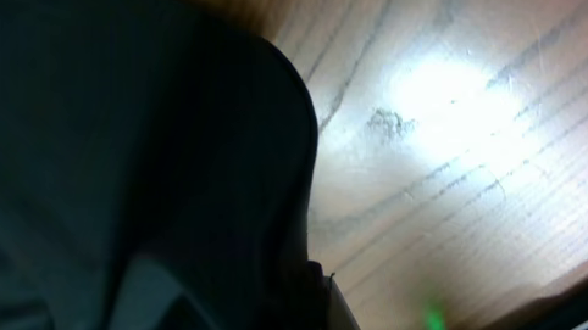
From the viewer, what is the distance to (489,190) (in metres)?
0.208

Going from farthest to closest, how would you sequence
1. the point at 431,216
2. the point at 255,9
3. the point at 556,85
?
the point at 431,216, the point at 556,85, the point at 255,9

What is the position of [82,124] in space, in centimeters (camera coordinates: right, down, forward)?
(-9.5, -1.8, 18.0)

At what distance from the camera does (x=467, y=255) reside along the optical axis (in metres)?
0.239

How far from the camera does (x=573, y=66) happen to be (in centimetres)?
16.6

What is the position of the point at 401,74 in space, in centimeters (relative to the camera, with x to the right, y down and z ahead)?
(4.6, -3.8, 16.7)

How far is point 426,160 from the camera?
195mm

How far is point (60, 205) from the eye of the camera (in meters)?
0.204

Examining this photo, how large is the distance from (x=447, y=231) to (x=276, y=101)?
0.128 metres

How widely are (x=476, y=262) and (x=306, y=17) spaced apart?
18.4cm

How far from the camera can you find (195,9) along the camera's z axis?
0.150 metres

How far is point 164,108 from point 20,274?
144 millimetres

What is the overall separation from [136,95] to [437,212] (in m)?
0.163

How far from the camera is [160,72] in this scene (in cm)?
16.4

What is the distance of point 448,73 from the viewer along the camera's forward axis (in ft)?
0.549

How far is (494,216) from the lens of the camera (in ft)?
0.718

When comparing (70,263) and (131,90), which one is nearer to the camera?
(131,90)

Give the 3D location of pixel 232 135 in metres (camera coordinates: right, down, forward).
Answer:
(-0.028, -0.013, 0.181)

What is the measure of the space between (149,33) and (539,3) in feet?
0.499

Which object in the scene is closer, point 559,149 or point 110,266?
point 559,149

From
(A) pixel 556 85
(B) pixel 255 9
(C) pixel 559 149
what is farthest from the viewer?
(C) pixel 559 149

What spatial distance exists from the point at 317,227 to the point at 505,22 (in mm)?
133
